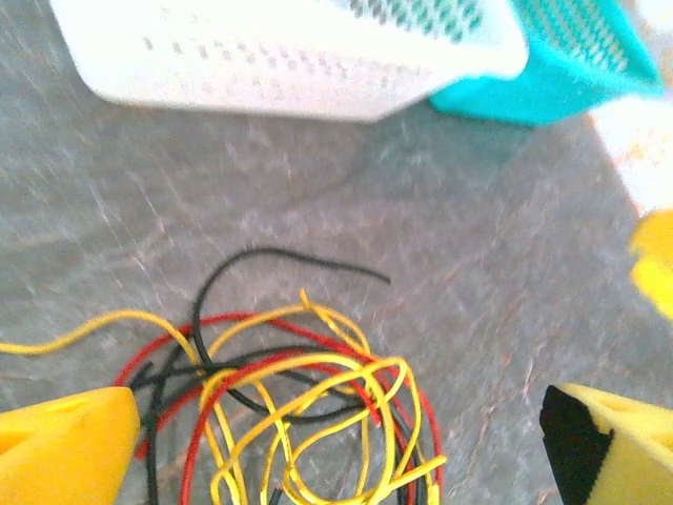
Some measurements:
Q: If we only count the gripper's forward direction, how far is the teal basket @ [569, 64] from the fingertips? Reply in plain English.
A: Depth-wise, along the approach, the teal basket @ [569, 64] lies in front of the fingers by 9.5 in.
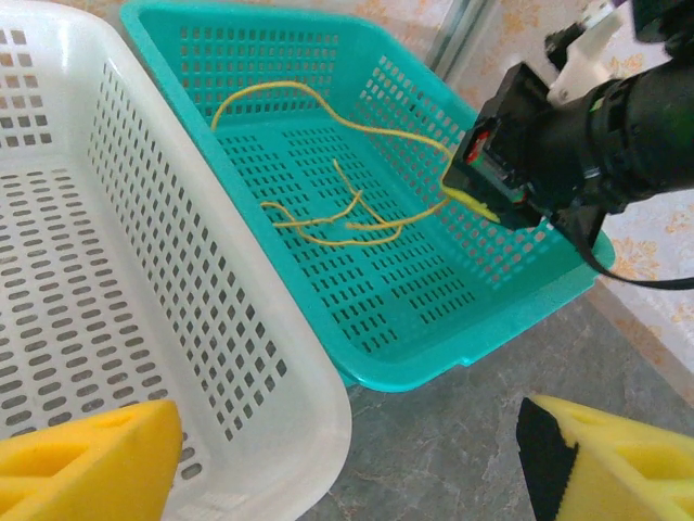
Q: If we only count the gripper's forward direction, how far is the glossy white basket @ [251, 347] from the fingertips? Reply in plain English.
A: Depth-wise, along the approach, the glossy white basket @ [251, 347] lies in front of the fingers by 3.8 in.
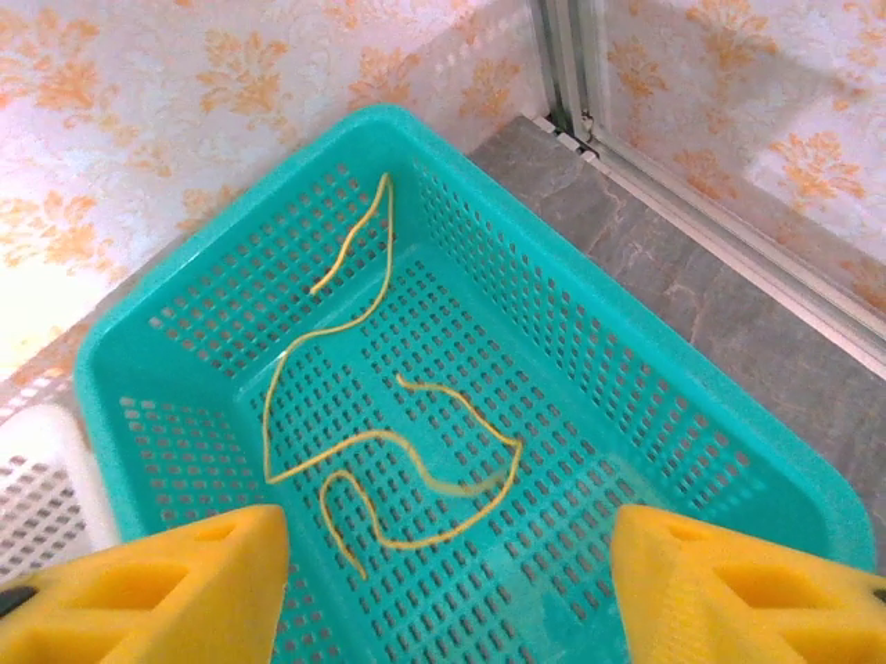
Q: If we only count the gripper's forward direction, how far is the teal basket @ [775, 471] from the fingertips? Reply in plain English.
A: Depth-wise, along the approach, the teal basket @ [775, 471] lies in front of the fingers by 3.4 in.
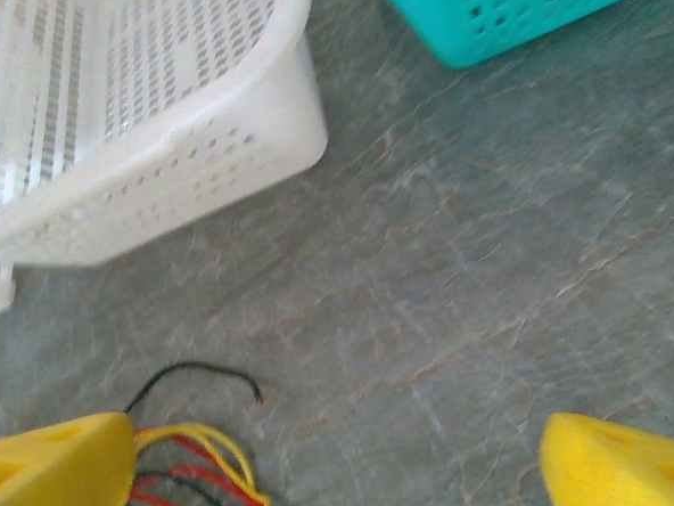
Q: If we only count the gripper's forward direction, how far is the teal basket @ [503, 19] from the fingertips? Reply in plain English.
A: Depth-wise, along the approach, the teal basket @ [503, 19] lies in front of the fingers by 6.3 in.
